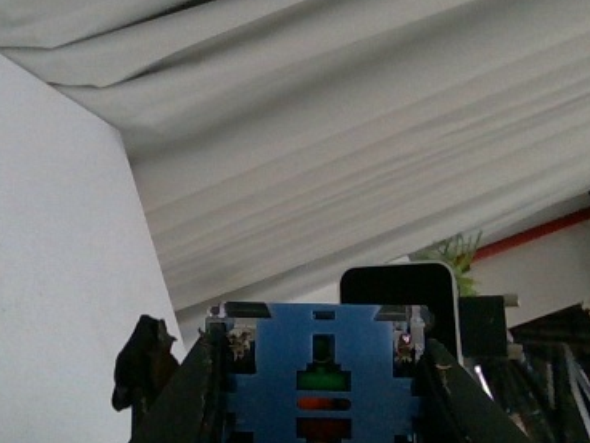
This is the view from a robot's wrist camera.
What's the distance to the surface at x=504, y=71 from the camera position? 997mm.
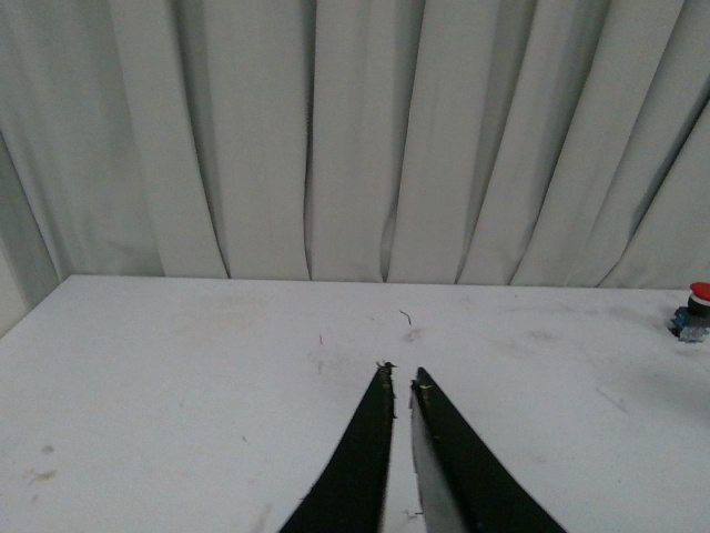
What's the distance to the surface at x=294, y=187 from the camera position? 579mm.
